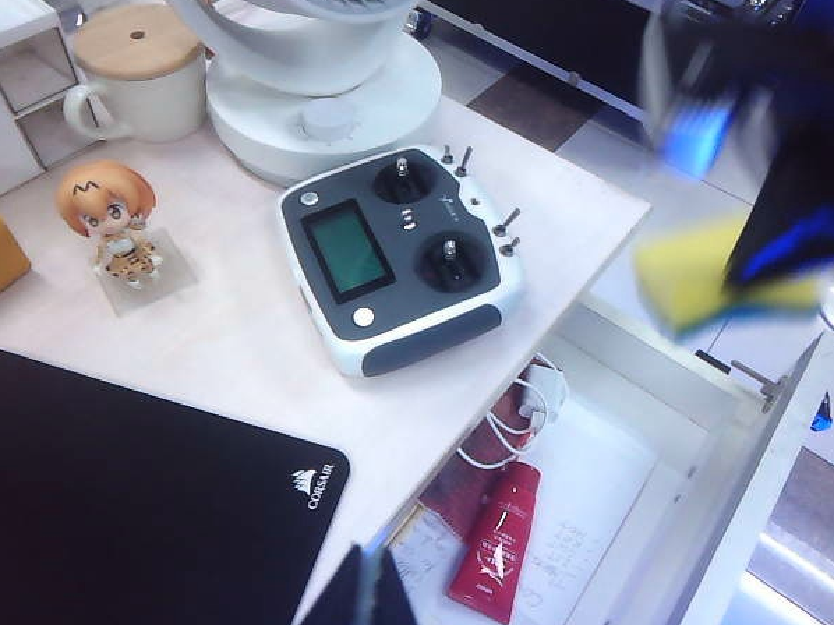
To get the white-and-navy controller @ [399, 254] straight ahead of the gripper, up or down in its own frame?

down

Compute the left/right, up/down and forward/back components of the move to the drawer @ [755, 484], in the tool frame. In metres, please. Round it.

right 0.23 metres, then down 0.24 metres, then forward 0.26 metres

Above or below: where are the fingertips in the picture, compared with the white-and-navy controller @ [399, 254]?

below

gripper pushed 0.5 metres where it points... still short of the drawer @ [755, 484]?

no

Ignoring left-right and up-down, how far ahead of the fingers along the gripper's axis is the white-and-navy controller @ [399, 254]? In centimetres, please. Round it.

about 34 centimetres

